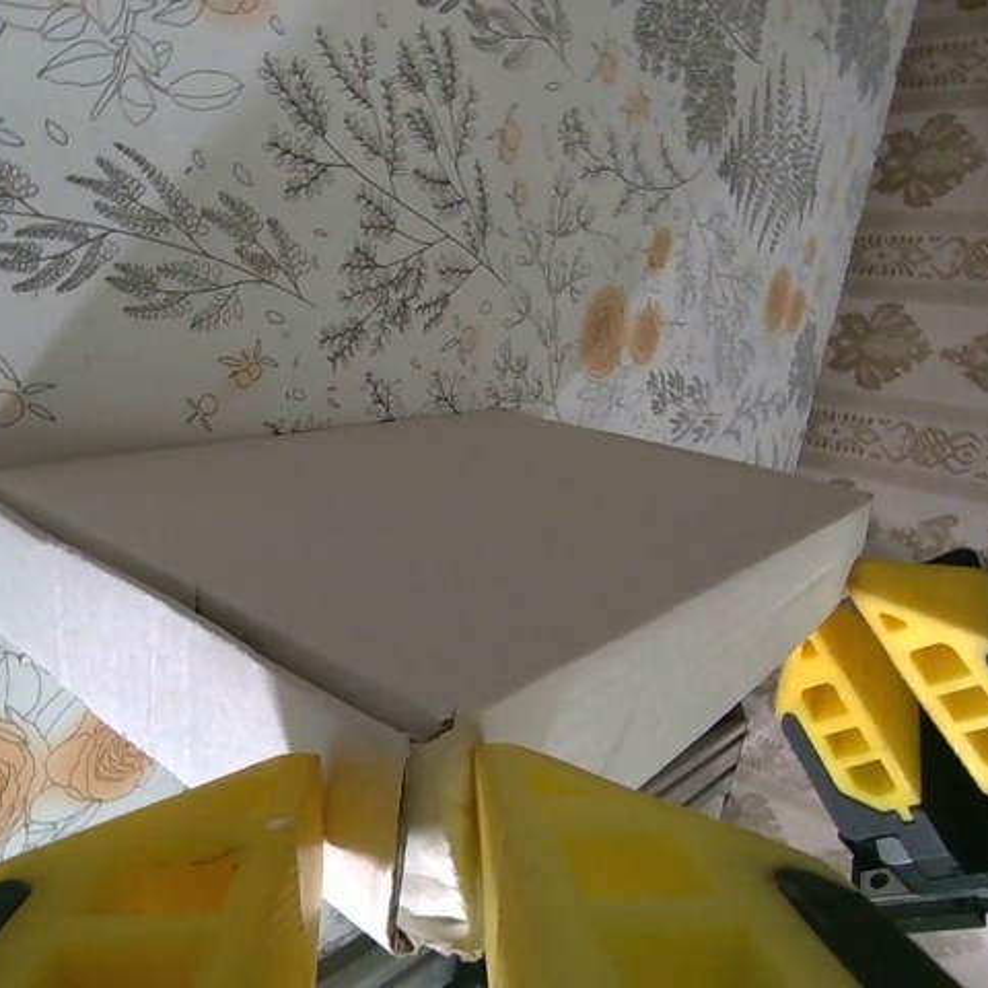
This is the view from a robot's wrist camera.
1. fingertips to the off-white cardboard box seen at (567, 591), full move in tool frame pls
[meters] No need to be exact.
Right: 0.03 m, then up: 0.00 m, then forward: 0.04 m
